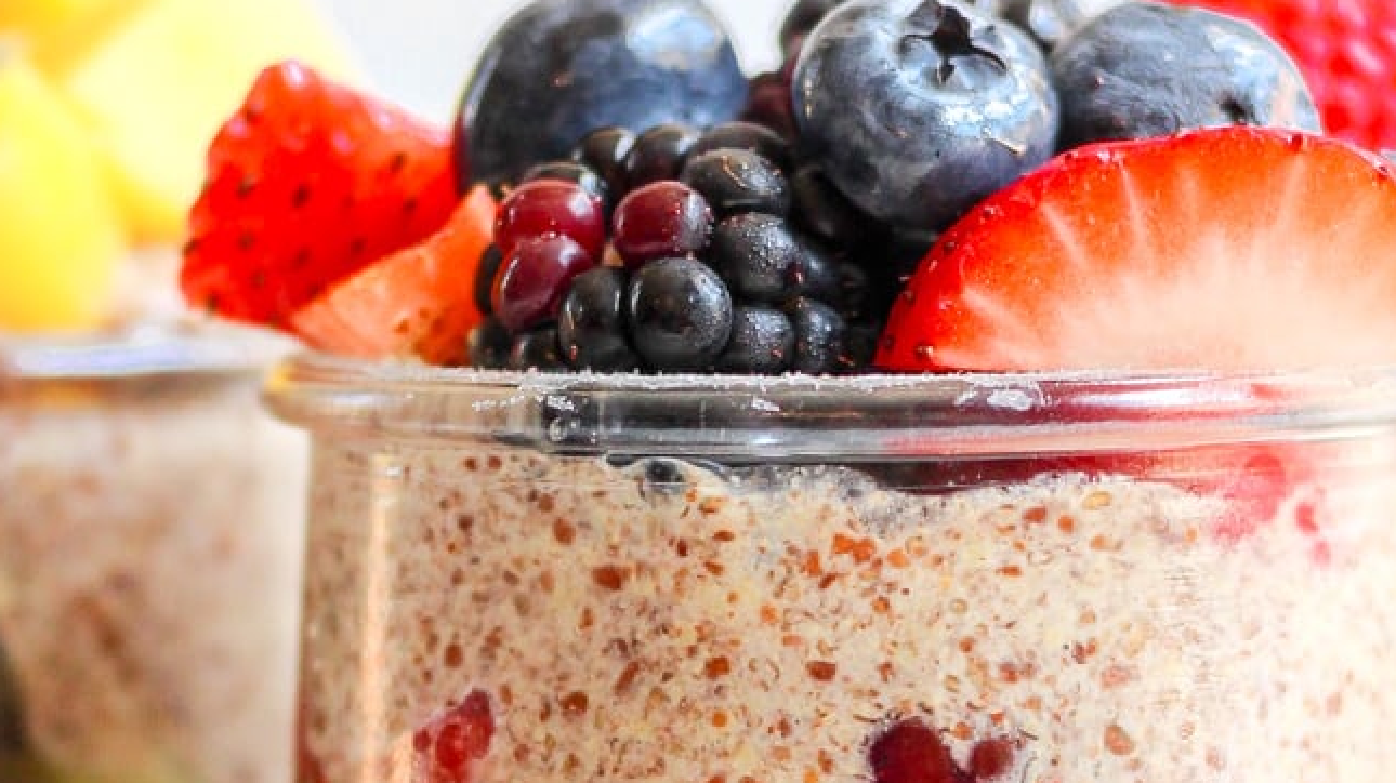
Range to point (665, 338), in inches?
17

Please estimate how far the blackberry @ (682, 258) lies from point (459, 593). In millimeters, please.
27

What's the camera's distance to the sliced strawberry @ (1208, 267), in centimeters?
44

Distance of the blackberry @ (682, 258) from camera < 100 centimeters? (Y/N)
Y

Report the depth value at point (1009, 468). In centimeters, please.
44

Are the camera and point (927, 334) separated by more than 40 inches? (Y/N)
N

